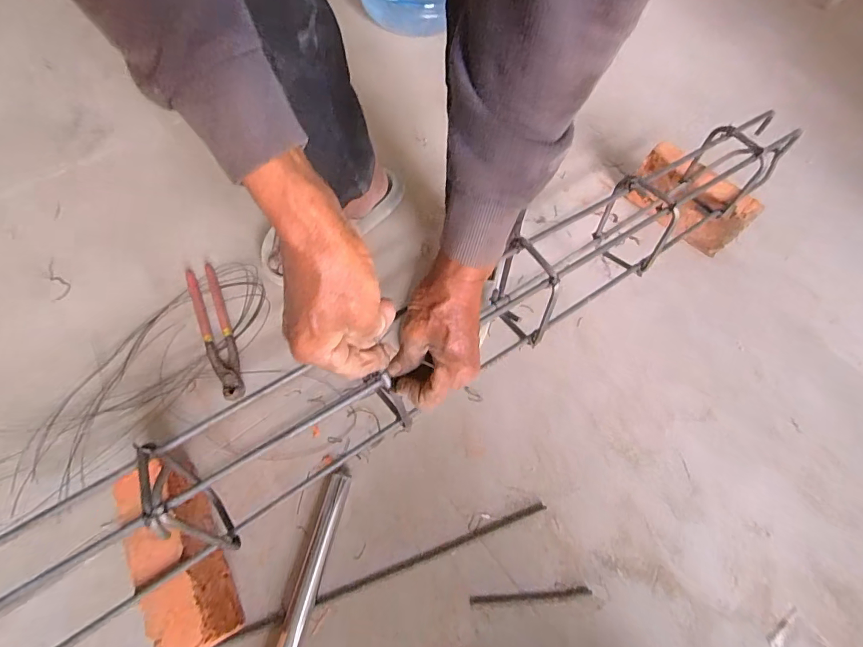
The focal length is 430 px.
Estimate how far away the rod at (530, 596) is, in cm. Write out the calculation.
Edge pixels: (469, 602), (591, 590)
Actual span ≈ 14.3 cm
Span in pixels = √((591 − 469)² + (602 − 590)²) = 123 px
Distance from the camera = focal length × actual span / span in pixels = 430 × 14.3 / 123 = 50.0 cm
